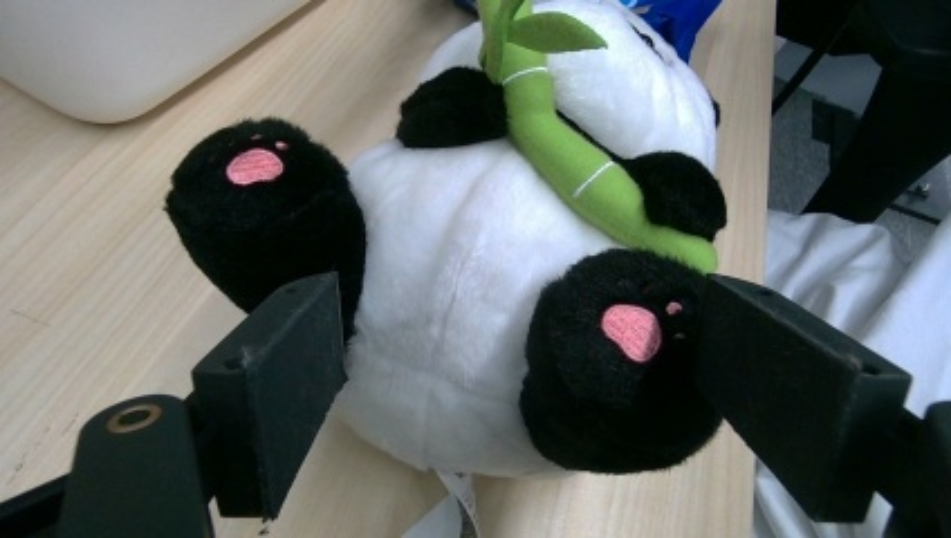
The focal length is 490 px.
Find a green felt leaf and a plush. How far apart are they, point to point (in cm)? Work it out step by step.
Green felt leaf: pixel (546, 32), depth ≈ 14.4 cm
Plush: pixel (510, 229), depth ≈ 14.0 cm
Difference in the image plane ≈ 6.0 cm
Depth difference = 14.4 − 14.0 = 0.4 cm
Total distance = √(difference in the image plane² + depth difference²) = √(6.0² + 0.4²) = 6.0 cm
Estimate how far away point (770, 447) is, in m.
0.075
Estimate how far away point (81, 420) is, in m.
0.199
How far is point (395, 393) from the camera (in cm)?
14.4
